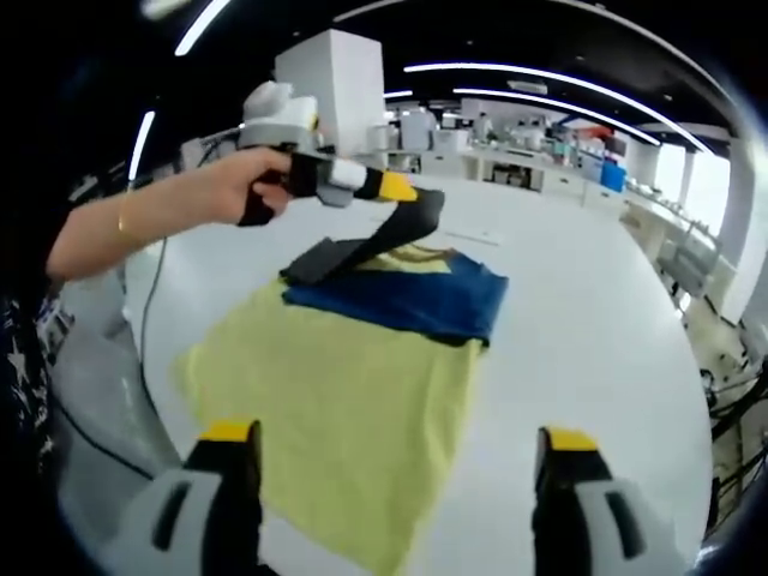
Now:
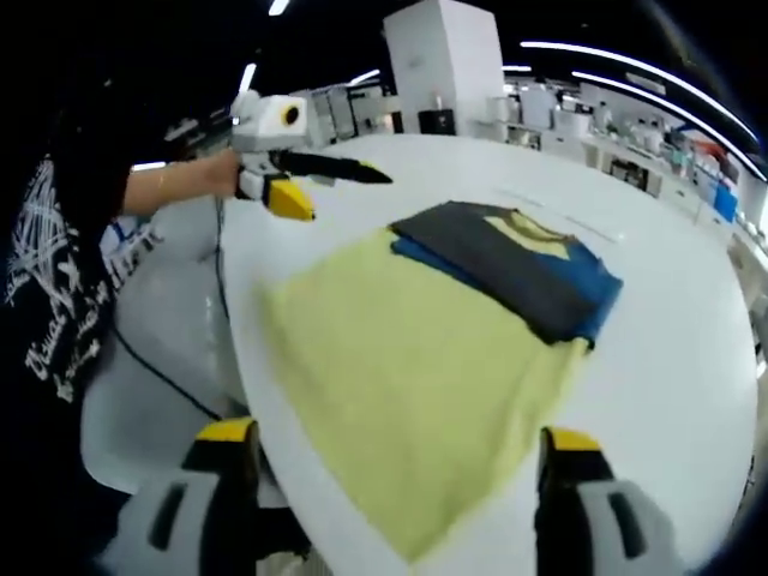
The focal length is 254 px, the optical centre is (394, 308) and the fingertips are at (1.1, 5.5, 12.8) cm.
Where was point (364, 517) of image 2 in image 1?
[326, 549]
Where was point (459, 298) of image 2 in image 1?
[353, 333]
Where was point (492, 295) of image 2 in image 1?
[382, 323]
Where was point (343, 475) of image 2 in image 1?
[293, 515]
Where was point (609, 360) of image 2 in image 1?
[508, 351]
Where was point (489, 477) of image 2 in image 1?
[424, 483]
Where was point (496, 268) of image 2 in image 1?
[381, 297]
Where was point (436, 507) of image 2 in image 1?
[387, 522]
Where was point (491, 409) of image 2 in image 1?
[404, 424]
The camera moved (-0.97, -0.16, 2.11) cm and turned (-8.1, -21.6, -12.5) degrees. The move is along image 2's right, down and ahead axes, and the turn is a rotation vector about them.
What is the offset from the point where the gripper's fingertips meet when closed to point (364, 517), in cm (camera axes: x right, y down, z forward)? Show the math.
In image 1: (326, 549)
Lens distortion: too large to triangulate
Estimated depth ≈ 13.7 cm
Right of the camera ≈ -2.2 cm
Down from the camera ≈ 15.2 cm
Offset = (right, down, depth) − fingertips = (-2.2, 15.2, 13.7) − (1.1, 5.5, 12.8) = (-3.3, 9.7, 0.9) cm
Between the fingers? no
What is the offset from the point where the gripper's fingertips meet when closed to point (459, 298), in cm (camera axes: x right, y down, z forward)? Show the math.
In image 1: (353, 333)
Lens distortion: too large to triangulate
Estimated depth ≈ 27.2 cm
Right of the camera ≈ 7.1 cm
Down from the camera ≈ -1.2 cm
Offset = (right, down, depth) − fingertips = (7.1, -1.2, 27.2) − (1.1, 5.5, 12.8) = (6.0, -6.7, 14.4) cm
Between the fingers? no
